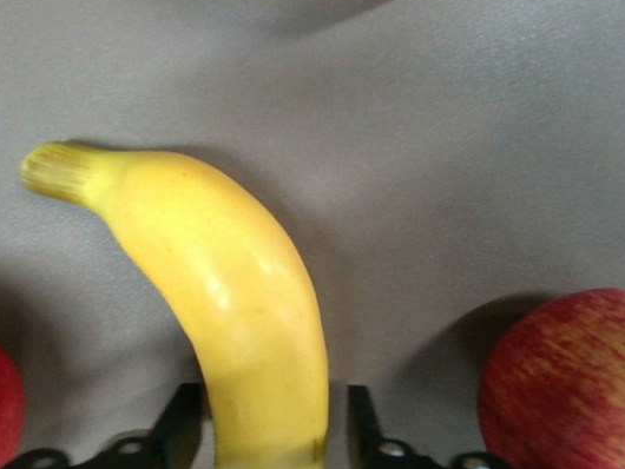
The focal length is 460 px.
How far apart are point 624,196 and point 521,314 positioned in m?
0.051

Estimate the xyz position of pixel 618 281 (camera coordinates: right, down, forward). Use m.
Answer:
(0.106, 0.016, 0.159)

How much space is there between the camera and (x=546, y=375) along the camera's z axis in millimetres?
118

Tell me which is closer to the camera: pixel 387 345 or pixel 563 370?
pixel 563 370

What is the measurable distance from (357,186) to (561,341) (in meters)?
0.074

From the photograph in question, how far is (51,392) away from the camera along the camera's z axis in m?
0.157

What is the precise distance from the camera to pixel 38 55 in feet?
0.455

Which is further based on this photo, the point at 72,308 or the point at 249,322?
the point at 72,308

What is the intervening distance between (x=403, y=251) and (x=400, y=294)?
1.5 cm

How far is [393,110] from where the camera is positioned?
14.6cm

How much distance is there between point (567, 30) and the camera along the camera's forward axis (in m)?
0.145

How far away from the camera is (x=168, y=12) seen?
139mm

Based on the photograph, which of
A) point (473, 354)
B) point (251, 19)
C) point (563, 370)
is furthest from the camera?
point (473, 354)

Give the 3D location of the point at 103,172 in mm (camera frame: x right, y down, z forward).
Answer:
(-58, -17, 125)

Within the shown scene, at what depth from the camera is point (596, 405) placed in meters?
0.104

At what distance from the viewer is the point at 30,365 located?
0.155 meters

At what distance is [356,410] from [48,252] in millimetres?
112

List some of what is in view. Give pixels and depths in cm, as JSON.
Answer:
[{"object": "apple", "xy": [580, 398], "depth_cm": 10.7}, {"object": "banana", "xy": [239, 306], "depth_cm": 11.8}]
